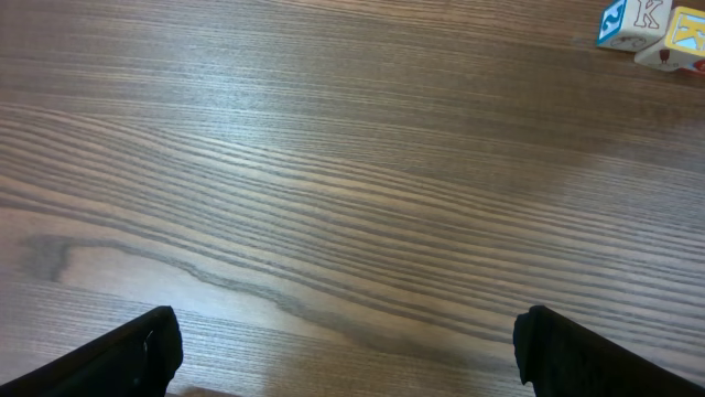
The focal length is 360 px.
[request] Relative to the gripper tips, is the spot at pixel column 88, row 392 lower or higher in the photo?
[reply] lower
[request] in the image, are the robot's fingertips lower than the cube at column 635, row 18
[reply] yes
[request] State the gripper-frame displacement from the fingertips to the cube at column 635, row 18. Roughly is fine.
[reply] right 0.20 m, up 0.08 m and forward 0.21 m
